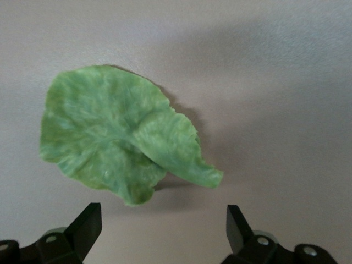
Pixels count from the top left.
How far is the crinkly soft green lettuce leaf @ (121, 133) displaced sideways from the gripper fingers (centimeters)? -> Left 3.4 cm
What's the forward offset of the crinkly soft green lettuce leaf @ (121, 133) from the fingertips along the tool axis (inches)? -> 0.4 in
